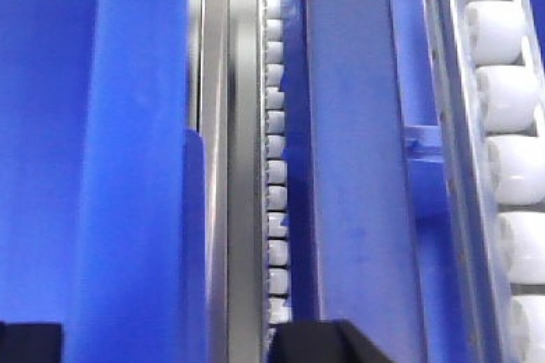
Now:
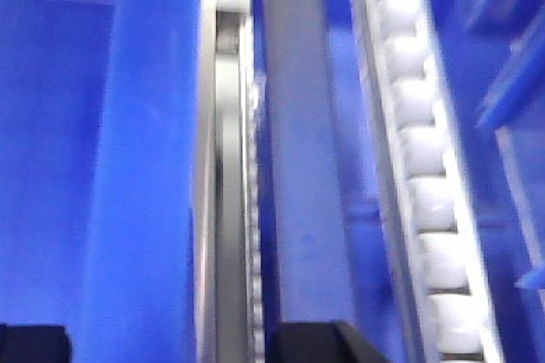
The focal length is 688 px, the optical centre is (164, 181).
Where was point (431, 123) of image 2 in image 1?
[518, 61]
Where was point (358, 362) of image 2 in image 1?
on the gripper
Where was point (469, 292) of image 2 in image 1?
out of view
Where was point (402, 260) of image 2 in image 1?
[475, 247]
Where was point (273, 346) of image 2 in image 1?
on the gripper
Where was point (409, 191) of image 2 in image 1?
[486, 154]
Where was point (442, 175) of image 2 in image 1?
[531, 131]
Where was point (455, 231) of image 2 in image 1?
out of view
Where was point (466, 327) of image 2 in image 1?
out of view
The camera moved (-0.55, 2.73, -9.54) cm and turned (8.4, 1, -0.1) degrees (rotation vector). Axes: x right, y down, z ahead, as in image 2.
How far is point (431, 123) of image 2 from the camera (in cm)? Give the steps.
In image 1: (518, 61)
Lens distortion: small
Without the rotation = (518, 61) rotated by (-8.4, -1, 0.1) degrees = (498, 164)
Disparity in x = 498 - 431 = 67 px
Pixels from centre = 498 - 164 = 334 px
Depth = (focal length * move right - pixels from centre * move ahead) / disparity = (688 * (-0.55) - 334 * (-9.54)) / 67 = (-378.4 - (-3186.36)) / 67 = 2807.96 / 67 = 41.9 cm
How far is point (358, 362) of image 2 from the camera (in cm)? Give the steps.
In image 1: it moves with the camera, so can't triangulate
Depth by eye ≈ 9.7 cm
